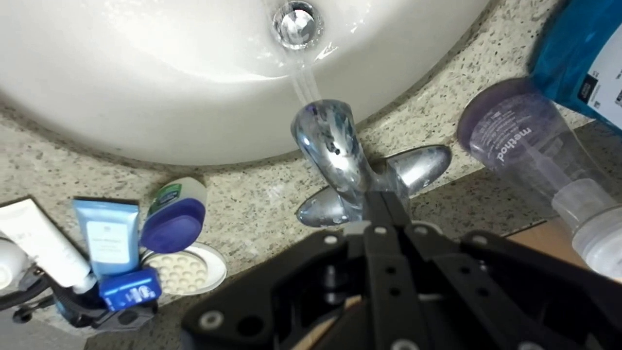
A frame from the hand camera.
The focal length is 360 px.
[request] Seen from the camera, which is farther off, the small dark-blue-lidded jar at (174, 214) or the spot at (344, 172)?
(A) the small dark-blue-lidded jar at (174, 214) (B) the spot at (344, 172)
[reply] A
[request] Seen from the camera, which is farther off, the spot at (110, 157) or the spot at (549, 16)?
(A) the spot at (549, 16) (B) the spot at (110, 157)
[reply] B
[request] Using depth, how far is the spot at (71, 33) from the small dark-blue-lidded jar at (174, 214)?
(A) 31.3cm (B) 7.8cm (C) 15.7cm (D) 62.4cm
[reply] C
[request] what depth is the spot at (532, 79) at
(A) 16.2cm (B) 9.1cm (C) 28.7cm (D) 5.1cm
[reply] C
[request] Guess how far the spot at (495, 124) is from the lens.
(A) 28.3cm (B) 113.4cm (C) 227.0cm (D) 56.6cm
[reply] A
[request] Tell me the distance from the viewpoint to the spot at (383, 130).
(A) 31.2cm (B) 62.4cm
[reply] A
